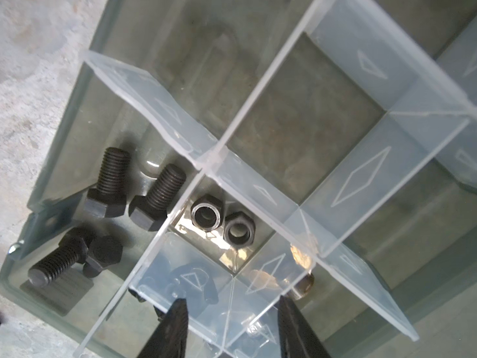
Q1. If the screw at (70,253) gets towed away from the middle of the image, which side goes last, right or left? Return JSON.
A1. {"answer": "right"}

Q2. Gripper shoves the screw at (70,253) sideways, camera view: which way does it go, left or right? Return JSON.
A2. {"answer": "left"}

